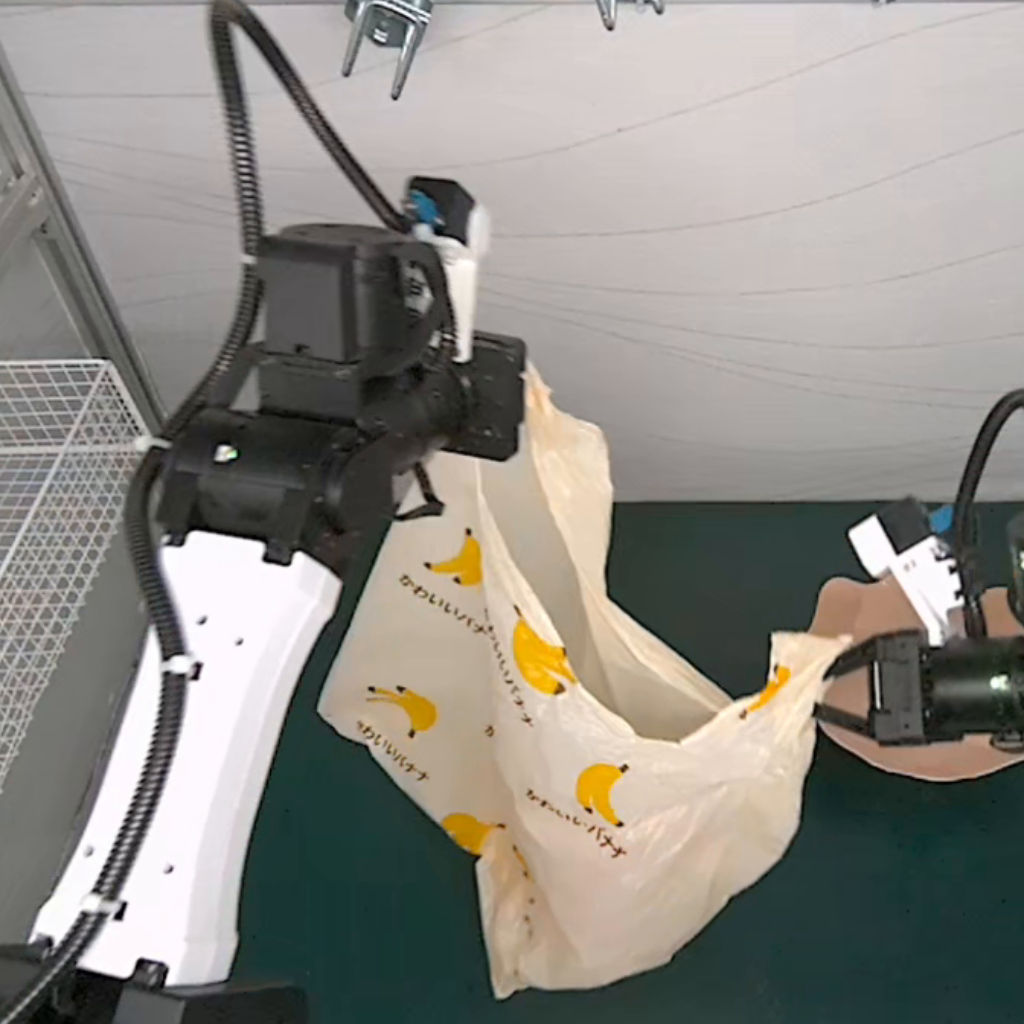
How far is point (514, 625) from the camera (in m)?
0.701
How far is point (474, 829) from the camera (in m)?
0.887
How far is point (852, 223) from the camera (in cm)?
99.4
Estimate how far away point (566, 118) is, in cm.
93.2
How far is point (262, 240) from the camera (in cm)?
50.2
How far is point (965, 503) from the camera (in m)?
0.650
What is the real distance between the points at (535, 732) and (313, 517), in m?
0.277
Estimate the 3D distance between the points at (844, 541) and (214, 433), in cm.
36.5
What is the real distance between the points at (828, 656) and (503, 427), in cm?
23.8
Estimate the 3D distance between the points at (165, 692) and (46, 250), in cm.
74.8
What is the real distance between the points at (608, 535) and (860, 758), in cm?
32.5
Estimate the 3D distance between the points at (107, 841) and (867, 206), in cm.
80.7
